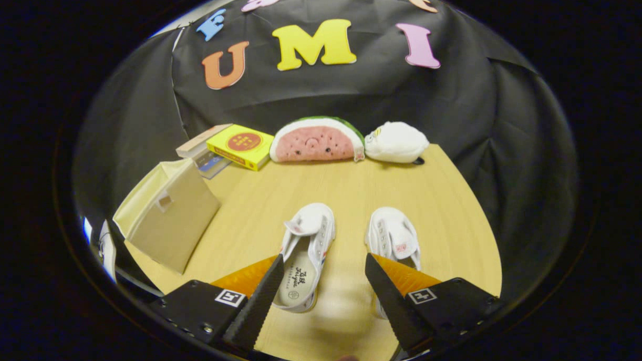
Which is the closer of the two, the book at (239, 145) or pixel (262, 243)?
Pixel (262, 243), it seems.
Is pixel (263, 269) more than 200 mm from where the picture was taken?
Nope
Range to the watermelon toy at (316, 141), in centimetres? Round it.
I'd estimate 49 cm.
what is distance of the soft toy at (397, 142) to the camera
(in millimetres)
It's roughly 436 mm from the lens.
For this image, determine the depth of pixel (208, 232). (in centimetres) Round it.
Roughly 33 cm.
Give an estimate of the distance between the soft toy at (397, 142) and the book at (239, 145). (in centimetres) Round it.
They're about 53 cm apart.
